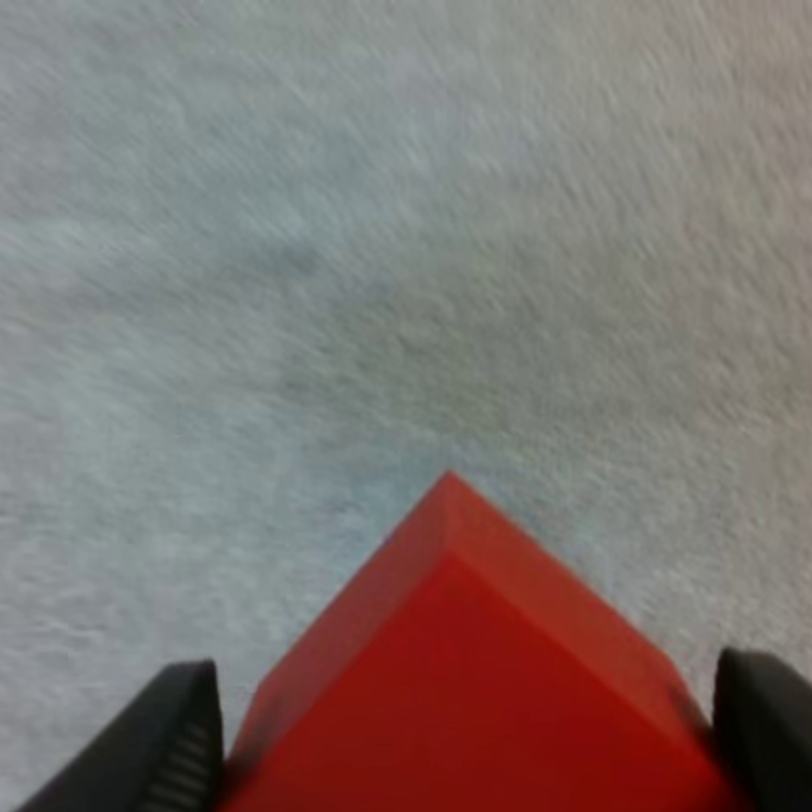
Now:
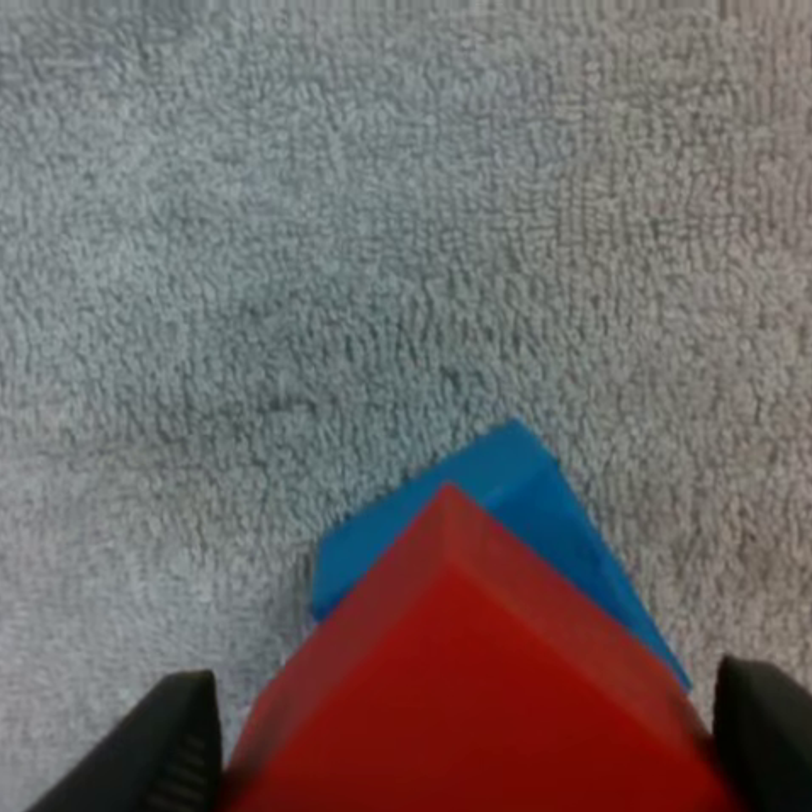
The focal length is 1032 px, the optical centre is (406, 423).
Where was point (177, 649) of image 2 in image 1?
[250, 659]
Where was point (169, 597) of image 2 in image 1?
[248, 621]
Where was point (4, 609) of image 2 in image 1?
[137, 622]
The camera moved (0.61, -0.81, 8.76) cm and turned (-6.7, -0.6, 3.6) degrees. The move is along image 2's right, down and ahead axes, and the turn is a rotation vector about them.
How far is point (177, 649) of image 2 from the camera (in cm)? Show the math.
Match in image 1: (250, 659)
Lens distortion: small
Corrected for the turn = (250, 659) rotated by (6.7, 0.6, -3.6) degrees = (275, 543)
Parallax in y = 543 - 649 = -106 px
Pixels from centre = 543 - 423 = 120 px
Depth = (focal length * move down - pixels from centre * move ahead) / parallax = (1032 * (-0.81) - 120 * 8.76) / (-106) = (-835.92 - 1051.2) / (-106) = -1887.12 / (-106) = 17.8 cm
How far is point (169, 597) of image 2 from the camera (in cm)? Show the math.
Match in image 1: (248, 621)
Lens distortion: small
Corrected for the turn = (248, 621) rotated by (6.7, 0.6, -3.6) degrees = (270, 507)
Parallax in x = 270 - 169 = 101 px
Pixels from centre = 270 - 406 = -136 px
Depth = (focal length * move right - pixels from centre * move ahead) / parallax = (1032 * 0.61 - (-136) * 8.76) / 101 = (629.52 - (-1191.36)) / 101 = 1820.88 / 101 = 18.0 cm
